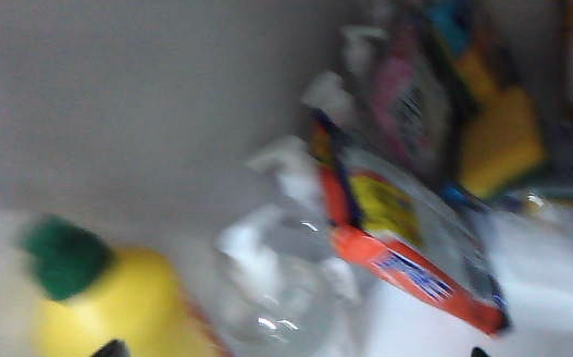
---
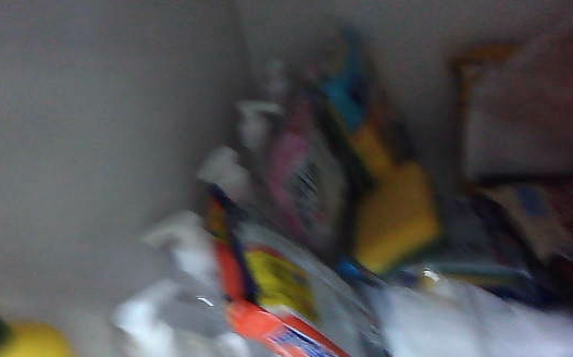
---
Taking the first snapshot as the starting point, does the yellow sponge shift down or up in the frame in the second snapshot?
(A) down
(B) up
A
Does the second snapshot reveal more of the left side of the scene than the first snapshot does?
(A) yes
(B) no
B
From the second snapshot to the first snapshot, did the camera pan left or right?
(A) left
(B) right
A
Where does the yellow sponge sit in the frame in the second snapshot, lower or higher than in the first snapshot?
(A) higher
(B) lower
B
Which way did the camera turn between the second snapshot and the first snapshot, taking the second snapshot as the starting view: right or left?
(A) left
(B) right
A
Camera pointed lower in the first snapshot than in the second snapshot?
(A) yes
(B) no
A
